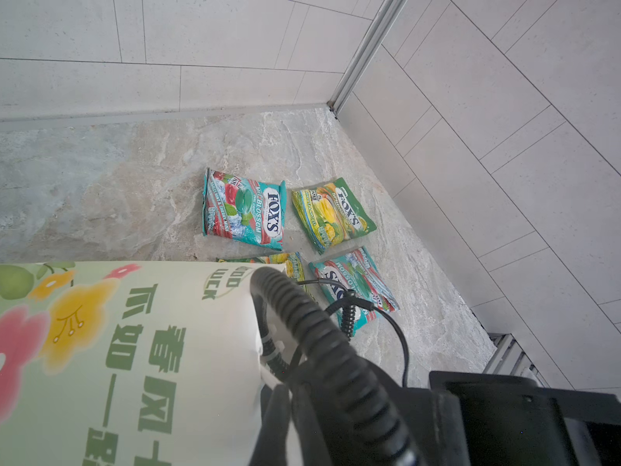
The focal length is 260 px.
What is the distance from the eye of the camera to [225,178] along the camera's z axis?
1.549ft

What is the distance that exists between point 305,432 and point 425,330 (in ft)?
1.81

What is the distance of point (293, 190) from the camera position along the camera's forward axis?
55.5 cm

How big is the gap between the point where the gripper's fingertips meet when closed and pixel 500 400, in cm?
13.3

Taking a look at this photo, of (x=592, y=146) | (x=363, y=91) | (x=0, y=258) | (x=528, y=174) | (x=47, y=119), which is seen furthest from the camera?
(x=363, y=91)

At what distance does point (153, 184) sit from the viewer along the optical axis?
409 millimetres

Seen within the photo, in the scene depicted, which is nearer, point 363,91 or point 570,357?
point 570,357

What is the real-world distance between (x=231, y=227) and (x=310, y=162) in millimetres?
276

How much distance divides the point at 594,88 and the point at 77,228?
84.2cm

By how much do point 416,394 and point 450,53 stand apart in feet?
2.38

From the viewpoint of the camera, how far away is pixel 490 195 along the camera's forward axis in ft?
2.09

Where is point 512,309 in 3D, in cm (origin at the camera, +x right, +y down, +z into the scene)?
(47.6, 17.2, 65.8)

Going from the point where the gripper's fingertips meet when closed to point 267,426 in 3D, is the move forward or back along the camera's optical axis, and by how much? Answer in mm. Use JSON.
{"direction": "back", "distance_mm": 22}

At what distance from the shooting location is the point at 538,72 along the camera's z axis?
1.775ft

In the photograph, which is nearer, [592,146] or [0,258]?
[0,258]

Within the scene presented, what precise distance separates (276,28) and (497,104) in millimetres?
478

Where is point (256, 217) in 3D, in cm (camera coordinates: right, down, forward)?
(-10.1, -2.5, 46.7)

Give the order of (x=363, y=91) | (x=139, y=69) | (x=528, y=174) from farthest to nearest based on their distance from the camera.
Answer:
(x=363, y=91), (x=528, y=174), (x=139, y=69)

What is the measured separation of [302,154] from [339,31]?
0.29m

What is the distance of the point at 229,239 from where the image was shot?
1.400 feet

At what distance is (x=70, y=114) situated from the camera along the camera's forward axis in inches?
15.89

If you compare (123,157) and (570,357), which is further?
(570,357)

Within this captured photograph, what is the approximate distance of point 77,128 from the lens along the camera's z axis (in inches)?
15.38

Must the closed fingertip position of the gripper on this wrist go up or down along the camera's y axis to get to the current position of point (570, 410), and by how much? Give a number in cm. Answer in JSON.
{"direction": "down", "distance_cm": 3.0}

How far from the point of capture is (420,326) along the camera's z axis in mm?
547

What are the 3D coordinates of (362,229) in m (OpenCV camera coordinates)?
(0.113, -0.004, 0.597)

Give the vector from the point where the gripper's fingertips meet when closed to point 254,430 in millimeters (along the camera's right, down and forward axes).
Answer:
(-16, 31, 24)
